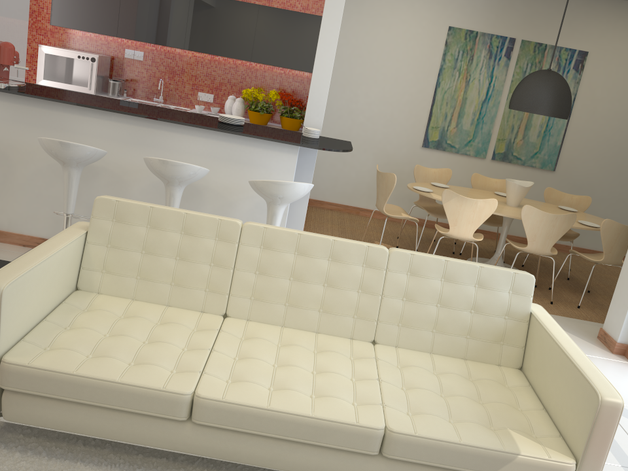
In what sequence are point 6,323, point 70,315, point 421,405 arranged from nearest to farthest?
point 6,323
point 421,405
point 70,315

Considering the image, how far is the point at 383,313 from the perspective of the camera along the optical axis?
9.98 ft

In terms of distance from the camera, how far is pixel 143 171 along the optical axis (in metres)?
4.39

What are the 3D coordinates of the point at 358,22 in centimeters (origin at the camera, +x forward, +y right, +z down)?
(697, 54, -261)

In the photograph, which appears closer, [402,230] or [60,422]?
[60,422]

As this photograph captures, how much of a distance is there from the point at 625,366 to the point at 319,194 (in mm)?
4150

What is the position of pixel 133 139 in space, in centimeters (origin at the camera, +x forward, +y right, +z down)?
(433, -137, -72)

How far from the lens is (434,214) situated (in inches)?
254

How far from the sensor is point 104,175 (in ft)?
14.5

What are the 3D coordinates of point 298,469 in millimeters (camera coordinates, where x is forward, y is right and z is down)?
(2420, -63, 953)

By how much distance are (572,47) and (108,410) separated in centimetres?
679

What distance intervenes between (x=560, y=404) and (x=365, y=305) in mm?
1003

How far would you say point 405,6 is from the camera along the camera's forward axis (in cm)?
690

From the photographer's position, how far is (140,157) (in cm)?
436

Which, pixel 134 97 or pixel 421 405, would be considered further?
pixel 134 97

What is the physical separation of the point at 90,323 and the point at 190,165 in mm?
1427

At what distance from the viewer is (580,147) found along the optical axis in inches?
289

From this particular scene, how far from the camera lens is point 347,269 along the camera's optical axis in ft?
9.96

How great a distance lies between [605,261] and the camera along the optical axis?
5568mm

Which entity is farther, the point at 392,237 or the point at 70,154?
the point at 392,237

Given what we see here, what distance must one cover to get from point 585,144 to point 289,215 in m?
4.38

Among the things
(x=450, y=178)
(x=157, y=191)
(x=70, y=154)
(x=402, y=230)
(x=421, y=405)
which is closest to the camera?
(x=421, y=405)

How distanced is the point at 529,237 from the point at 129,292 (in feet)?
12.6
